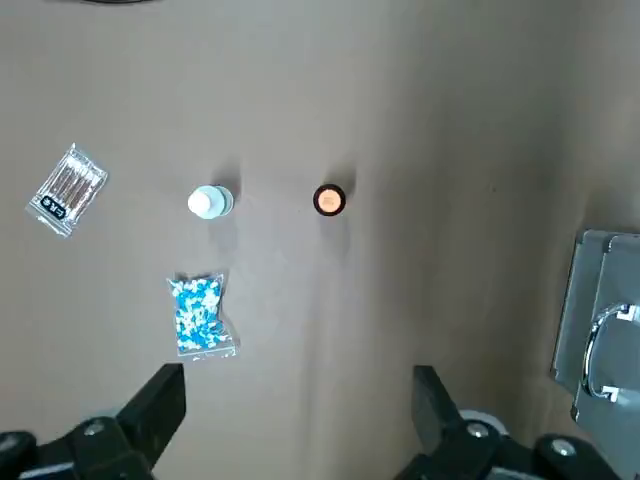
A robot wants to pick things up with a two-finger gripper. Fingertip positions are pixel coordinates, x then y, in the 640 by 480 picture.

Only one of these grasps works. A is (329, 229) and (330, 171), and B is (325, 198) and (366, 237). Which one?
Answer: A

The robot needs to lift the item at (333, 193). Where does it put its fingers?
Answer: [[306, 206], [352, 194]]

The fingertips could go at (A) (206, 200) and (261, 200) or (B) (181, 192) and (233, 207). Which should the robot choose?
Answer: B

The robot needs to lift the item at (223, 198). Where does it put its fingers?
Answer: [[198, 230], [216, 175]]

